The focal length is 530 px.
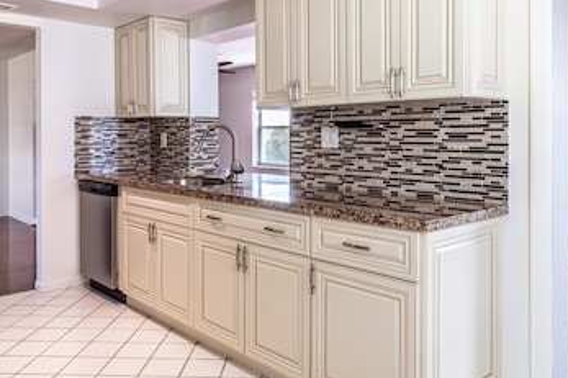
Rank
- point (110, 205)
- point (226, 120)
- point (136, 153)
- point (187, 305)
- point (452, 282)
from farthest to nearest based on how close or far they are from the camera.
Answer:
point (226, 120)
point (136, 153)
point (110, 205)
point (187, 305)
point (452, 282)

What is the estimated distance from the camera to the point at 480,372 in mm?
2195

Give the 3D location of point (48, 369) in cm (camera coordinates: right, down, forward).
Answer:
(-120, 91, 273)

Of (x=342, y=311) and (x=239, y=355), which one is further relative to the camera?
(x=239, y=355)

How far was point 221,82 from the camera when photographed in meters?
8.70

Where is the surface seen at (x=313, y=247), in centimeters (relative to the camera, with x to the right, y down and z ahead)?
(12, 24, 223)

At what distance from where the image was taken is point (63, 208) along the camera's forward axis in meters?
4.23

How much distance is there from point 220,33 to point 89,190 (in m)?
1.57

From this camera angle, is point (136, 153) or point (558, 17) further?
point (136, 153)

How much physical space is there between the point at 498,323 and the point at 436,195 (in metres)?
0.61

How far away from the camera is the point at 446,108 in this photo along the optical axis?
243 cm

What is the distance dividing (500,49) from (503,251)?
85cm

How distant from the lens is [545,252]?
215 cm

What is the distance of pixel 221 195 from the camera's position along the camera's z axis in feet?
8.76

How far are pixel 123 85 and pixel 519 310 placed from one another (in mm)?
3447

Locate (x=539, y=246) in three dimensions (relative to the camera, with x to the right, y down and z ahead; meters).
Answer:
(1.04, 0.23, 2.16)

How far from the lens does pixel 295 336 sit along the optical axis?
2.35 meters

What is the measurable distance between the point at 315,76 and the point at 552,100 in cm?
106

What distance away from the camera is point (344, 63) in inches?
96.1

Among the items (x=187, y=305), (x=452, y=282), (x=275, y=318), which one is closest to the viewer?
(x=452, y=282)

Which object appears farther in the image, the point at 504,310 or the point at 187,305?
the point at 187,305

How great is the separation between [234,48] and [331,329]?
4.86m

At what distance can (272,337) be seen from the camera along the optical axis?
2463mm
